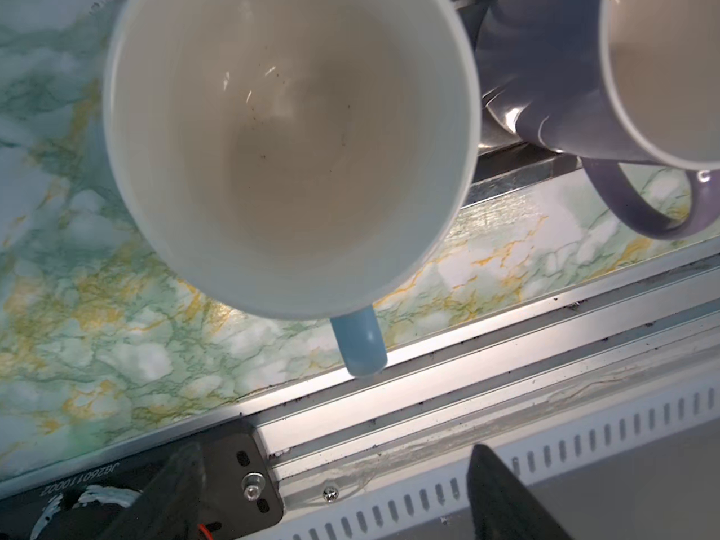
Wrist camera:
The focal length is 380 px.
Question: How far apart sideways are the gripper tips and the light blue cup at (291, 126), and in what direction? Measure in centimeters. Leave out the unit. Use signs: + is right.
Answer: -2

Question: Looking down the gripper's axis, how far ahead of the tips is the light blue cup at (291, 126)? Measure in centimeters. Leave out the unit.
Answer: 12

